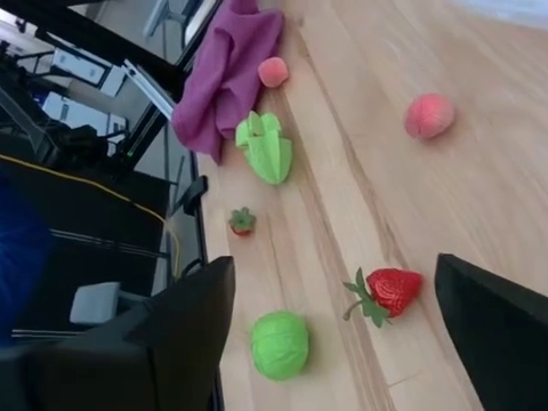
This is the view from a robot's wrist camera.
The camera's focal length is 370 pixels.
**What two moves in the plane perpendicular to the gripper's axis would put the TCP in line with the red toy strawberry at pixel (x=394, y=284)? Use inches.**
right: 1.9in; down: 2.7in

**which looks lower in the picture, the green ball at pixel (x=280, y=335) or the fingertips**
the green ball at pixel (x=280, y=335)

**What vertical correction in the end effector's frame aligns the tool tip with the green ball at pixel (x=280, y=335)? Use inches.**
down: 5.1in

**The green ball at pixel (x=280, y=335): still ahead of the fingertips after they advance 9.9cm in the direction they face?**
yes

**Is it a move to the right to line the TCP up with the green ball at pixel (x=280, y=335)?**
no

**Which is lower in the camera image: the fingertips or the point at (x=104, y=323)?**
the point at (x=104, y=323)

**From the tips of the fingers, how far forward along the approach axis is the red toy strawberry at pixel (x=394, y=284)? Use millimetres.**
101mm

